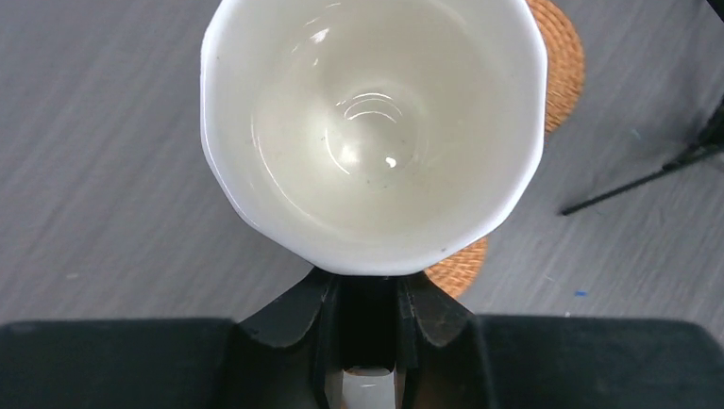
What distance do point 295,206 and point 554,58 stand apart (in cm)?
22.8

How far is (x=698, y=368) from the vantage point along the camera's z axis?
3.0 centimetres

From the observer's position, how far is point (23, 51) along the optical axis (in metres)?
0.27

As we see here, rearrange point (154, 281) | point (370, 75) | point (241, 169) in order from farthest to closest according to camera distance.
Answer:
1. point (154, 281)
2. point (370, 75)
3. point (241, 169)

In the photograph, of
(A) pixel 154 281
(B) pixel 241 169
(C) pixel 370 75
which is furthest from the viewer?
(A) pixel 154 281

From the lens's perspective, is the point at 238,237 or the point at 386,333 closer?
the point at 386,333

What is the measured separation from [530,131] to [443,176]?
1.07 inches

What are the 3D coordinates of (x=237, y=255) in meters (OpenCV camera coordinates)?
(-0.079, 0.033, 0.262)

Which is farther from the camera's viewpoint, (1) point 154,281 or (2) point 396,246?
(1) point 154,281

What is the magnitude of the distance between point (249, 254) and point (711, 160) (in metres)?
0.31

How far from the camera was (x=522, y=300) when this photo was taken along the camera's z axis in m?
0.26

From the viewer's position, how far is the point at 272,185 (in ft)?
0.35

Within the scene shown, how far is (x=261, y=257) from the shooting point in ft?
0.86

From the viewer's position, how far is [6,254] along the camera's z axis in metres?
0.26

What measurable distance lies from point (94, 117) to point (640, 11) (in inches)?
14.56

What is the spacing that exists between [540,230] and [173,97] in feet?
0.83

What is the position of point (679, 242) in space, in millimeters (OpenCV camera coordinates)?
(211, 25, 262)

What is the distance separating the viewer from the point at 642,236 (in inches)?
10.33

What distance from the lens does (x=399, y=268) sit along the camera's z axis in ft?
0.32

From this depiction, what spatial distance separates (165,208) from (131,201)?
2.2cm

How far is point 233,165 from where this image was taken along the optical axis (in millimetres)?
98

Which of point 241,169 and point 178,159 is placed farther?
point 178,159

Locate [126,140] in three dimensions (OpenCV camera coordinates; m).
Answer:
(-0.152, -0.041, 0.266)
